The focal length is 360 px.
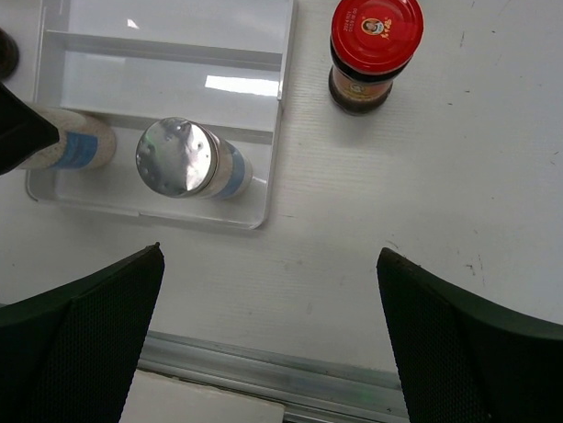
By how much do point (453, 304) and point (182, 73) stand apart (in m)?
0.400

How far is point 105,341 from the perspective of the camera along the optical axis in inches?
4.02

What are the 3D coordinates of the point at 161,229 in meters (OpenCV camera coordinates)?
(-0.140, 0.021, 0.421)

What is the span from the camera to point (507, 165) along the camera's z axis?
377 mm

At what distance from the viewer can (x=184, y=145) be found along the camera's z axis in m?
0.255

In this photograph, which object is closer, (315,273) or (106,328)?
(106,328)

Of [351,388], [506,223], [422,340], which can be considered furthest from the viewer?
[351,388]

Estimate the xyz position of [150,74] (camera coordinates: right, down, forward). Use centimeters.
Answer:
(-15.1, -15.8, 41.2)

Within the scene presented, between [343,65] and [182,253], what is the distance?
0.269 meters

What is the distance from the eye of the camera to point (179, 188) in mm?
256

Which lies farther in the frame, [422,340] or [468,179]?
[468,179]

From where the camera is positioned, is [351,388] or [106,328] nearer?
[106,328]

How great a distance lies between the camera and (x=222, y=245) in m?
0.413

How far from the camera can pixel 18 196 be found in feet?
1.444

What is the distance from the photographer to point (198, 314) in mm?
418

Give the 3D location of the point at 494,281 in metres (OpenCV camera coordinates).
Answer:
(0.229, 0.075, 0.380)

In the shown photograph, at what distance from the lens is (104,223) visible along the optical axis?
0.428 metres

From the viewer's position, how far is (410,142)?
0.388m

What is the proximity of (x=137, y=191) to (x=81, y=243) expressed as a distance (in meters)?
0.097

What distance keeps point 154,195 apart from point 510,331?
401 millimetres

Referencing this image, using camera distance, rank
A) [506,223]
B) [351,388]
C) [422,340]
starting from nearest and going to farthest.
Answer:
[422,340] → [506,223] → [351,388]

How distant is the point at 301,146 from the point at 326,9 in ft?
0.504

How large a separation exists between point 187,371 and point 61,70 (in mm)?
382
